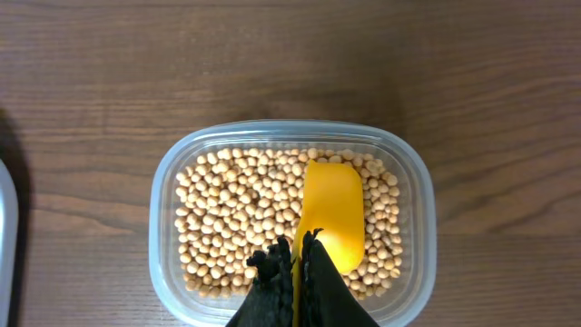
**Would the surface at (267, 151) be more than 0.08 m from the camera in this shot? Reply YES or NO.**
YES.

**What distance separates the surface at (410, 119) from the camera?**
About 0.237 m.

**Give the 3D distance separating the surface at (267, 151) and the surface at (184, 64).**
About 0.127 m.

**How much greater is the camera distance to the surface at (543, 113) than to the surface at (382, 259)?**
About 0.052 m.

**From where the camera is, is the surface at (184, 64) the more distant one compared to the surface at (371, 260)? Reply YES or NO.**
YES.

